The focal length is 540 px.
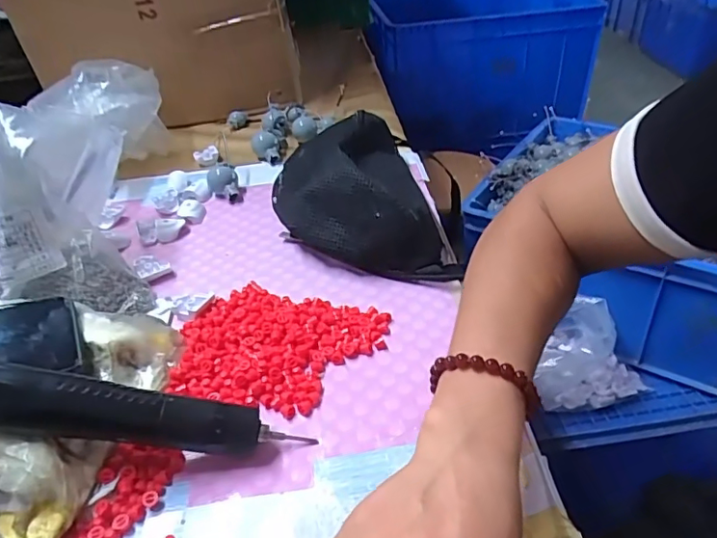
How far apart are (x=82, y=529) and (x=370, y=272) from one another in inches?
12.05

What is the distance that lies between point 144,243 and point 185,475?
32.9 centimetres

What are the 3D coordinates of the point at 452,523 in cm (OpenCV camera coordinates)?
(4.0, 10.7, 22.6)

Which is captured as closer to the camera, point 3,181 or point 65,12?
point 3,181

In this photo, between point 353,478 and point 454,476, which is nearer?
point 454,476

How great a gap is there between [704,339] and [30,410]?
87.4 centimetres

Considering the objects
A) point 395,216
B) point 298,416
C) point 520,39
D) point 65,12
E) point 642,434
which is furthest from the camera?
point 520,39

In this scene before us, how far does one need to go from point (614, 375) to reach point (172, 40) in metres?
0.895

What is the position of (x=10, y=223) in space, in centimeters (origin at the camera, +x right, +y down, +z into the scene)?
(-29.6, -3.9, 47.1)

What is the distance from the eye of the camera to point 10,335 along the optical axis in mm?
403

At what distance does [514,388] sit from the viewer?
28.0cm

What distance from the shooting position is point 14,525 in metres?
0.330

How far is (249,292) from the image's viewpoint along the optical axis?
1.699 ft

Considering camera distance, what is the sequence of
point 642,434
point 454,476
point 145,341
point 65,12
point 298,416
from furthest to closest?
point 65,12, point 642,434, point 145,341, point 298,416, point 454,476

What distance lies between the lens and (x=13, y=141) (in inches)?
19.11

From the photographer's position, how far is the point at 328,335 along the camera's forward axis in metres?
0.455

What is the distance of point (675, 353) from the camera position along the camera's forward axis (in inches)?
33.80

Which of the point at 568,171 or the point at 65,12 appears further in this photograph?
the point at 65,12

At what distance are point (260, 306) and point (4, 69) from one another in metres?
0.962

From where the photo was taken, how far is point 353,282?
0.526 metres

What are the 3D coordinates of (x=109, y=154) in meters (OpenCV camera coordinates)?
(-0.272, -0.125, 0.600)

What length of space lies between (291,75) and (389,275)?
0.684 meters

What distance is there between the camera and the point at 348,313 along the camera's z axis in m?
0.475
